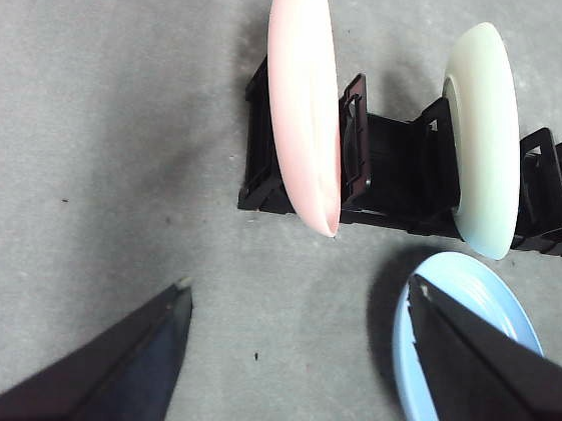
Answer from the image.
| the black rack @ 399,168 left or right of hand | right |
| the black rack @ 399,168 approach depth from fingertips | 0.322 meters |
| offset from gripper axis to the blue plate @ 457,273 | right by 0.142 meters and down by 0.155 meters |
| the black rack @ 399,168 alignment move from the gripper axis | right by 0.096 meters and down by 0.075 meters |
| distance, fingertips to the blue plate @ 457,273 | 0.333 meters |
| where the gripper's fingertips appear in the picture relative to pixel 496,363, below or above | above |
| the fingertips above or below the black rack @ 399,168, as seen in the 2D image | below |
